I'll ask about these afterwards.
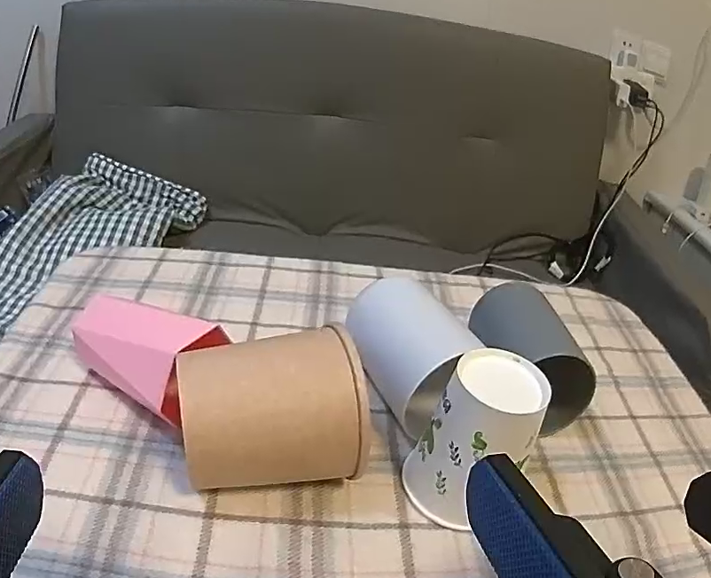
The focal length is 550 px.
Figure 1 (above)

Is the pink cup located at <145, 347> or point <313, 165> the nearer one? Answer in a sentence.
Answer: I'd say the pink cup located at <145, 347>.
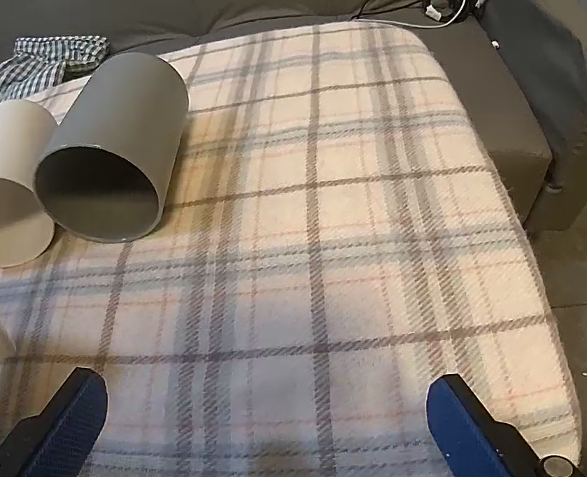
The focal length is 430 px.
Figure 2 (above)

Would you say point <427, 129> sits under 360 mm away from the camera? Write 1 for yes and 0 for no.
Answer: 1
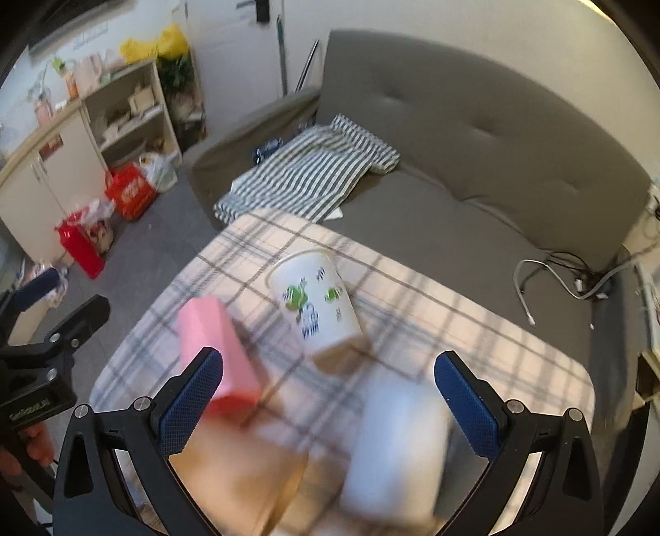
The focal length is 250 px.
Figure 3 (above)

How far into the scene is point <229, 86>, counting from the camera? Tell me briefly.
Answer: Looks like 1083 mm.
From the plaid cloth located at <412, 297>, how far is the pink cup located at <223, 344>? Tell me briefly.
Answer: ~192 mm
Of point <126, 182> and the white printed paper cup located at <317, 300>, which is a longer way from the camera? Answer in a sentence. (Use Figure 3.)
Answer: That's point <126, 182>.
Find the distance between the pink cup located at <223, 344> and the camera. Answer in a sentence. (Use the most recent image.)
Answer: Its depth is about 182 mm.
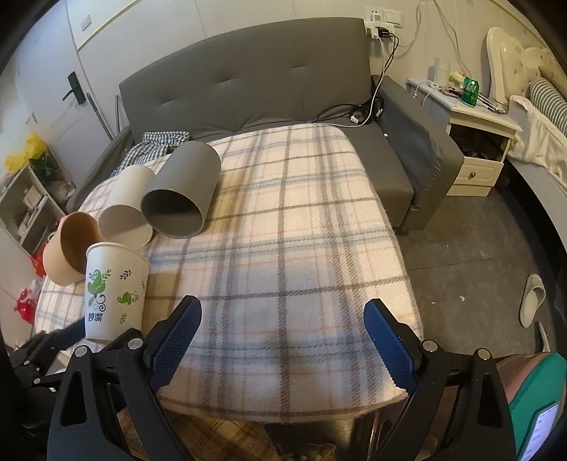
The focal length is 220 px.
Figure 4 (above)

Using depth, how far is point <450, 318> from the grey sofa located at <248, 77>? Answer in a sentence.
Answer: They're about 1113 mm apart.
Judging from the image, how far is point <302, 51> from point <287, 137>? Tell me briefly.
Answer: Just about 602 mm.
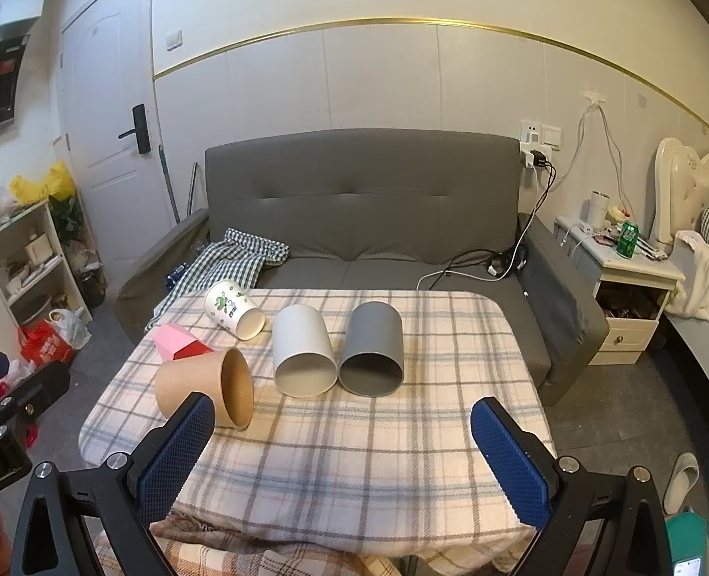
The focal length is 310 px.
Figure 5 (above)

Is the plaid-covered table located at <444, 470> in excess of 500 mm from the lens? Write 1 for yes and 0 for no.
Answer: 0
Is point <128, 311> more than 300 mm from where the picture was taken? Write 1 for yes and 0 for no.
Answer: 1
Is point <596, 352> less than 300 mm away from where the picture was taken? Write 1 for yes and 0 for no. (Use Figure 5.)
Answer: 0
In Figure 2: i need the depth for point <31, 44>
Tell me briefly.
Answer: Around 809 mm.
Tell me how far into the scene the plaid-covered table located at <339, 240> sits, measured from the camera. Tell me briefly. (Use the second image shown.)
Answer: Maybe 199 mm.
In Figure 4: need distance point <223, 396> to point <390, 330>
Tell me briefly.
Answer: Around 119 mm, point to point.
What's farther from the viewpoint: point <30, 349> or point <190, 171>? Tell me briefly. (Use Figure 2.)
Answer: Point <190, 171>, by depth.
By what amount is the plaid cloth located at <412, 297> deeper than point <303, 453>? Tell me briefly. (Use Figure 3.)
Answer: By about 85 mm.
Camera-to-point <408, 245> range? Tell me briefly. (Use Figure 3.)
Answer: Somewhere near 562 mm.
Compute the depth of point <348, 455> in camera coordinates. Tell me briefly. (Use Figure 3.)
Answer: Close to 176 mm.
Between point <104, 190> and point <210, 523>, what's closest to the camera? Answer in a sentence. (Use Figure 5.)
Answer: Point <210, 523> is nearer.
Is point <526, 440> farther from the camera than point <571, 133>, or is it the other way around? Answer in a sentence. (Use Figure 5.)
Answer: Point <571, 133> is further away.
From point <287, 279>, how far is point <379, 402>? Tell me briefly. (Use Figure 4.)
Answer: Looks like 116 mm.
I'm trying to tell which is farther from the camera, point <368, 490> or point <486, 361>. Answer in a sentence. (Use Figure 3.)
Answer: That would be point <486, 361>.
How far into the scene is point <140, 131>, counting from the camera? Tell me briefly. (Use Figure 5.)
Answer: 1035 mm, roughly.
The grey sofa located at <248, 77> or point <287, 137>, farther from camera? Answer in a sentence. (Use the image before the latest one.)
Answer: My answer is the grey sofa located at <248, 77>.
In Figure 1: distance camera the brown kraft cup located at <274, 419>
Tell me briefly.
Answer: About 240 mm from the camera.
